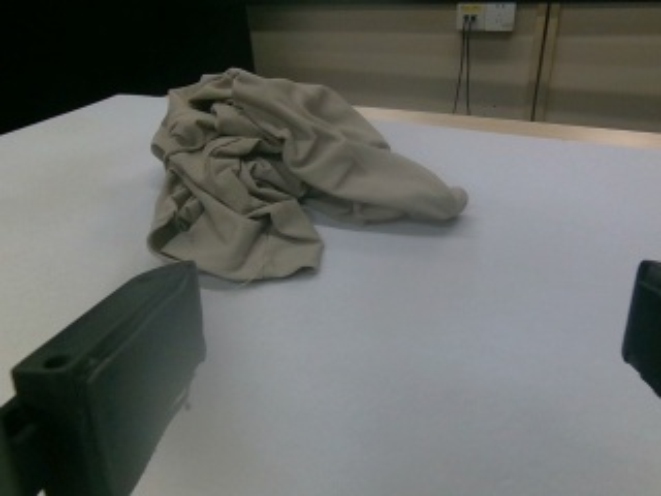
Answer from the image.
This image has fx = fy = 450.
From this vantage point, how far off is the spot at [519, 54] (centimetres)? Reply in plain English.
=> From the lens, the spot at [519, 54] is about 135.3 cm away.
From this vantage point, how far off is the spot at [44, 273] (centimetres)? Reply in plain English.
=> From the lens, the spot at [44, 273] is about 29.3 cm away.
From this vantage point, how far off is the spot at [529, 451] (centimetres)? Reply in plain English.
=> From the lens, the spot at [529, 451] is about 15.8 cm away.
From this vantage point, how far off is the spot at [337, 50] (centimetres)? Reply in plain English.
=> From the lens, the spot at [337, 50] is about 158.8 cm away.
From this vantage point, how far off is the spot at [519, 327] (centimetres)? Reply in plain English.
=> From the lens, the spot at [519, 327] is about 20.9 cm away.
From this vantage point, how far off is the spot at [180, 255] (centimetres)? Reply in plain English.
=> From the lens, the spot at [180, 255] is about 27.7 cm away.
